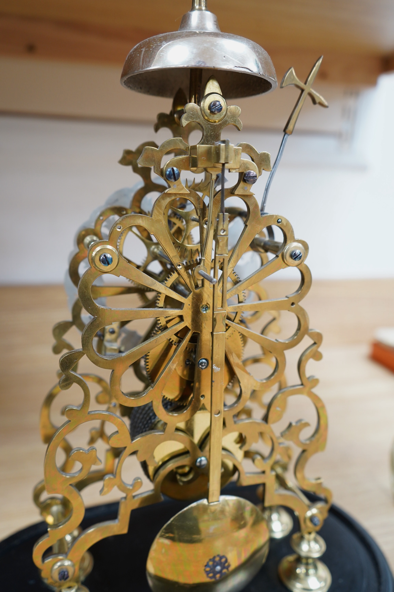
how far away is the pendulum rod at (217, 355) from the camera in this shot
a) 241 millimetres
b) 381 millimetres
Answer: b) 381 millimetres
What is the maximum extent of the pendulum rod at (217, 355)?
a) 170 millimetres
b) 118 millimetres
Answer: a) 170 millimetres
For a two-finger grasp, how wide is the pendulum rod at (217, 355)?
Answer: 6 millimetres.
